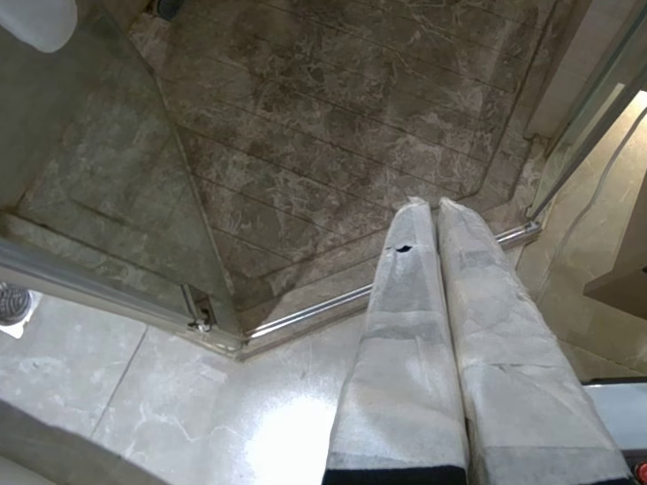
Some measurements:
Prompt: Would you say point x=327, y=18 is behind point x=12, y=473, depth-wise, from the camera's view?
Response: yes

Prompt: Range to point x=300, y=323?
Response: 100.2cm

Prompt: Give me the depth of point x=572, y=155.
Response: 76.9cm

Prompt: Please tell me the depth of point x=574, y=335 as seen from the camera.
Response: 98.3cm

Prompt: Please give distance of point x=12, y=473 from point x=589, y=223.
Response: 108.1cm

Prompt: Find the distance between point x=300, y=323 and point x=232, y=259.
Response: 17.9cm

